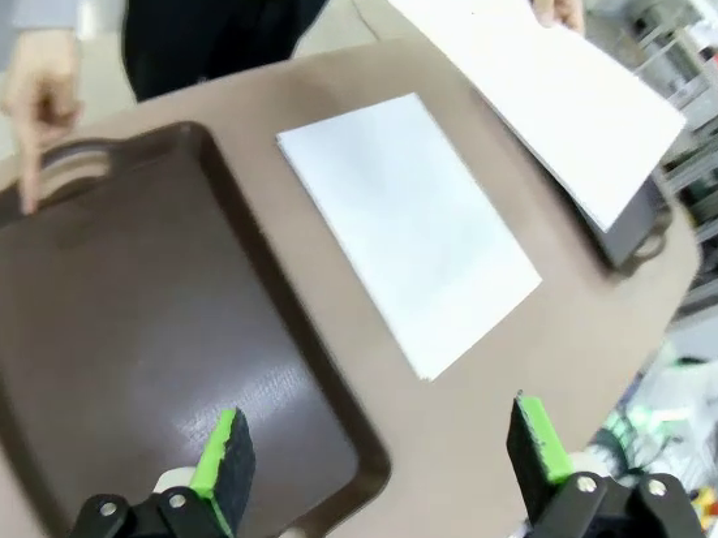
Q1. What's the distance from my viewpoint to the point at 484,292? Round it.
A1. approx. 53 centimeters

Q2. Answer this for the image: the point at 656,280 closer to the camera than the point at 313,489? Answer yes or no.
A2. no

Q3. Which of these two is further from the camera: the point at 18,358, the point at 652,0?
A3. the point at 652,0

Q4. Can you estimate how far the point at 491,258 is from the point at 18,358? Round it.
A4. approx. 51 centimeters

Q5. I'd like the distance from the camera to the point at 459,328. Round it.
A5. approx. 50 centimeters

